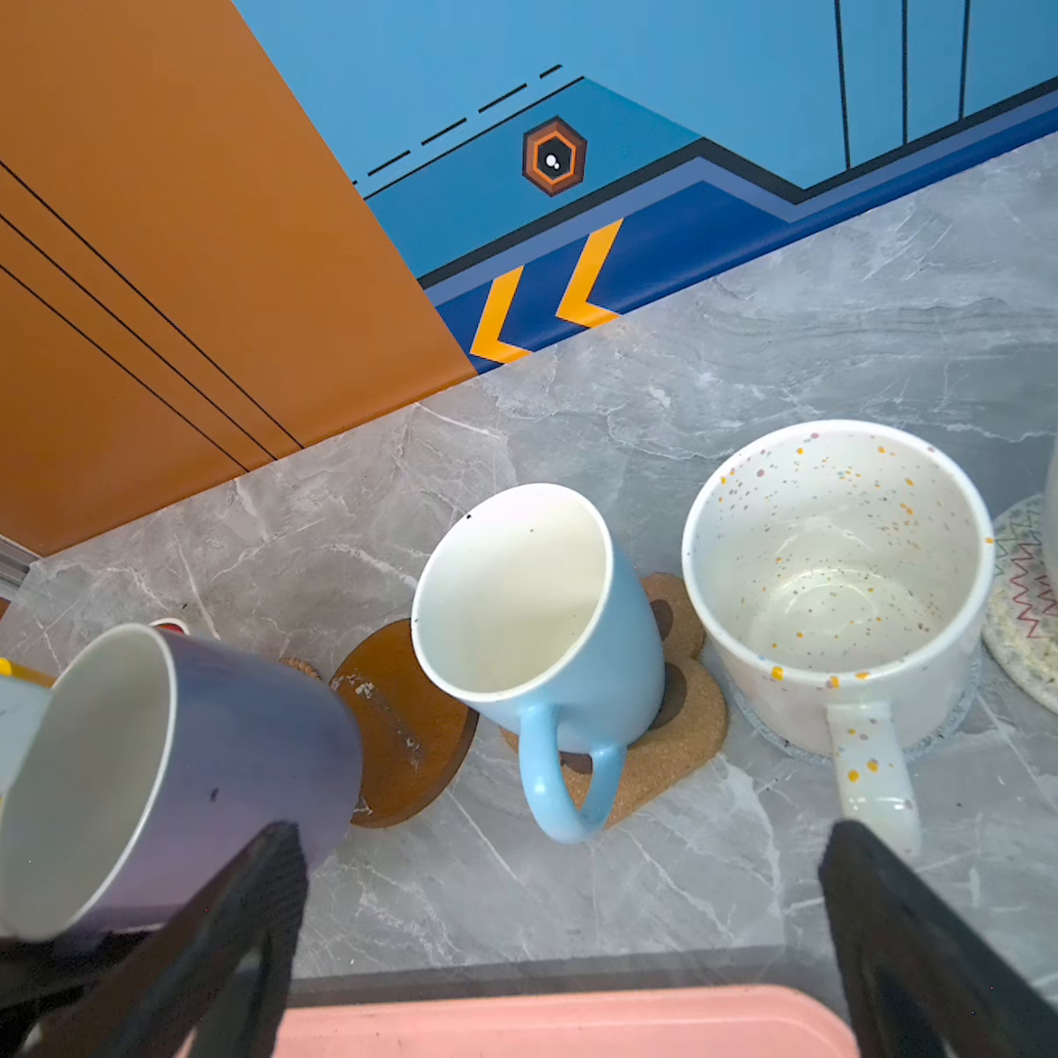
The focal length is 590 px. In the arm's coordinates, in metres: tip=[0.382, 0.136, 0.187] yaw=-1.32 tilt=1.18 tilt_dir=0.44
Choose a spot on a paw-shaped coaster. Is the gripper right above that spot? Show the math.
Paw-shaped coaster: pixel (682, 740)
Going straight down, the gripper lands at: (763, 942)
Error right in the picture ≈ -0.019 m
Error up in the picture ≈ 0.071 m
Picture right, in the arm's axes = (cos(yaw), sin(yaw)) = (cos(-1.32), sin(-1.32)) = (0.248, -0.969)
Picture up, in the arm's axes = (-sin(yaw), cos(yaw)) = (0.969, 0.248)
Move = error right × picture right + error up × picture up = -0.019 × (0.248, -0.969) + 0.071 × (0.969, 0.248) = (0.064, 0.036) m
Goal = tip + move = (0.382, 0.136) + (0.064, 0.036) = (0.446, 0.172) m
Distance to move = √(0.064² + 0.036²) = 0.073 m
Lined up (within 0.02 m)? 0.073 ≥ 0.02, so no
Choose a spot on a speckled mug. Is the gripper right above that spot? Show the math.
Speckled mug: pixel (835, 553)
Going straight down, the gripper lands at: (763, 942)
Error right in the picture ≈ 0.063 m
Error up in the picture ≈ 0.129 m
Picture right, in the arm's axes = (cos(yaw), sin(yaw)) = (cos(-1.32), sin(-1.32)) = (0.248, -0.969)
Picture up, in the arm's axes = (-sin(yaw), cos(yaw)) = (0.969, 0.248)
Move = error right × picture right + error up × picture up = 0.063 × (0.248, -0.969) + 0.129 × (0.969, 0.248) = (0.141, -0.029) m
Goal = tip + move = (0.382, 0.136) + (0.141, -0.029) = (0.523, 0.107) m
Distance to move = √(0.141² + (-0.029)²) = 0.144 m
Lined up (within 0.02 m)? 0.144 ≥ 0.02, so no
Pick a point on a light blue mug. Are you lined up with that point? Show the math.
Light blue mug: pixel (530, 619)
Going straight down, the gripper lands at: (763, 942)
Error right in the picture ≈ -0.068 m
Error up in the picture ≈ 0.111 m
Picture right, in the arm's axes = (cos(yaw), sin(yaw)) = (cos(-1.32), sin(-1.32)) = (0.248, -0.969)
Picture up, in the arm's axes = (-sin(yaw), cos(yaw)) = (0.969, 0.248)
Move = error right × picture right + error up × picture up = -0.068 × (0.248, -0.969) + 0.111 × (0.969, 0.248) = (0.091, 0.093) m
Goal = tip + move = (0.382, 0.136) + (0.091, 0.093) = (0.473, 0.229) m
Distance to move = √(0.091² + 0.093²) = 0.130 m
Lined up (within 0.02 m)? 0.130 ≥ 0.02, so no
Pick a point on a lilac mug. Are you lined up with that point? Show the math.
Lilac mug: pixel (195, 743)
Going straight down, the gripper lands at: (763, 942)
Error right in the picture ≈ -0.141 m
Error up in the picture ≈ 0.045 m
Picture right, in the arm's axes = (cos(yaw), sin(yaw)) = (cos(-1.32), sin(-1.32)) = (0.248, -0.969)
Picture up, in the arm's axes = (-sin(yaw), cos(yaw)) = (0.969, 0.248)
Move = error right × picture right + error up × picture up = -0.141 × (0.248, -0.969) + 0.045 × (0.969, 0.248) = (0.009, 0.148) m
Goal = tip + move = (0.382, 0.136) + (0.009, 0.148) = (0.391, 0.284) m
Distance to move = √(0.009² + 0.148²) = 0.148 m
Lined up (within 0.02 m)? 0.148 ≥ 0.02, so no
